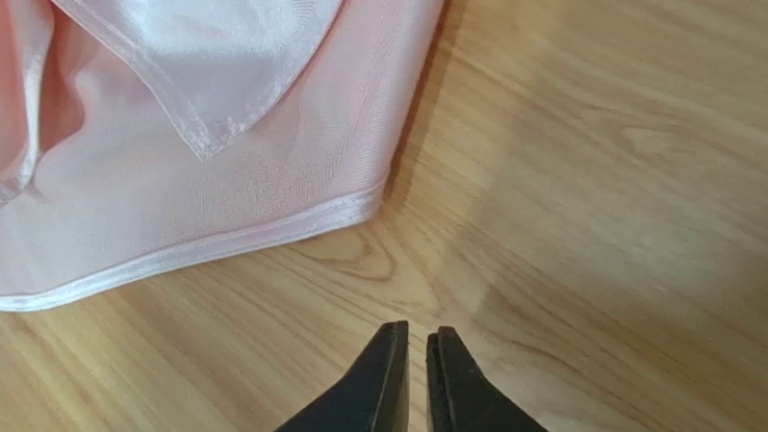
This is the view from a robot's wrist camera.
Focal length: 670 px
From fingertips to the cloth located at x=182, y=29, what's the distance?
~14.2cm
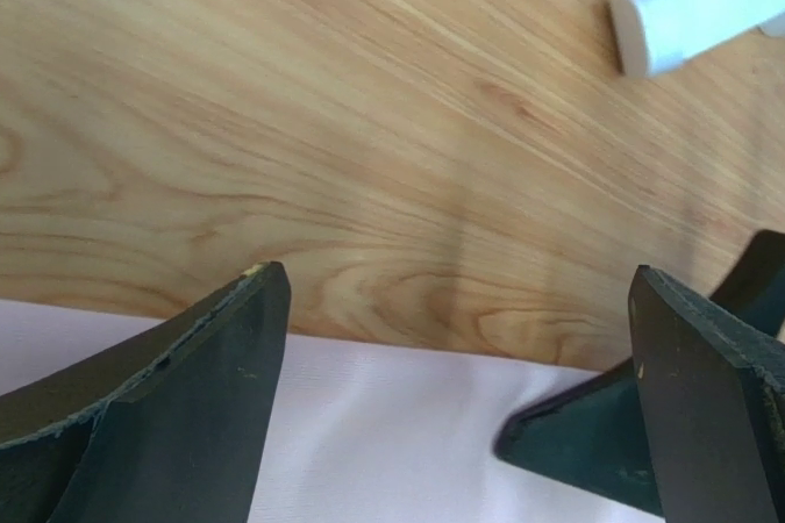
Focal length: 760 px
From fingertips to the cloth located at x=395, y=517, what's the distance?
~7.5cm
